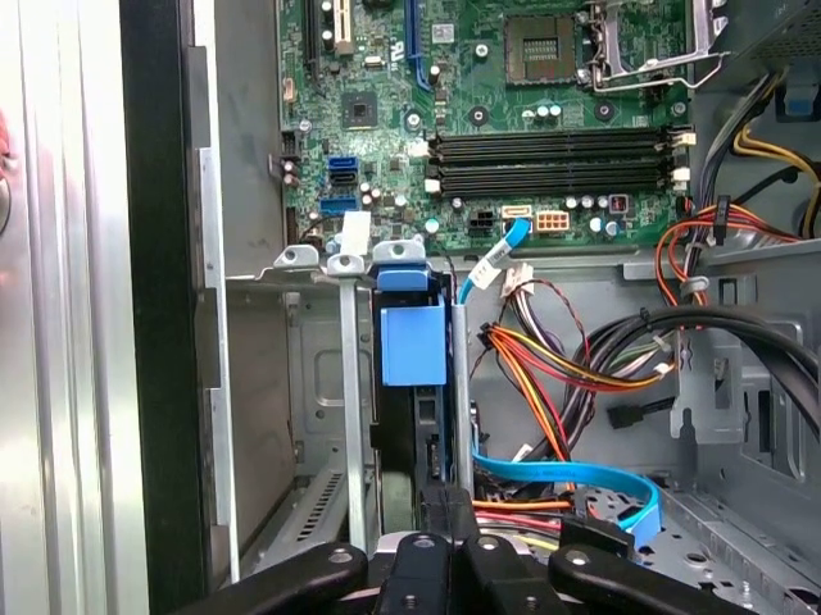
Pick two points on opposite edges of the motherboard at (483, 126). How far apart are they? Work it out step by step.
Real size ≈ 23.8 cm
Opposite edges: (282, 126), (684, 126)
Apparent size = 684 − 282 = 402 px
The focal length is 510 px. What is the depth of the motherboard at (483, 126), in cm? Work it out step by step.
Depth = focal length × real size ÷ apparent size = 510 × 23.8 ÷ 402 = 30.2 cm
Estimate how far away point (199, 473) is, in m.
0.16
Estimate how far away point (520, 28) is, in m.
0.30
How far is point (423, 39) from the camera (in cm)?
30.6
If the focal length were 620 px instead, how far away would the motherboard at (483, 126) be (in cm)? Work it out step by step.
Depth = focal length × real size ÷ apparent size = 620 × 23.8 ÷ 402 = 36.7 cm
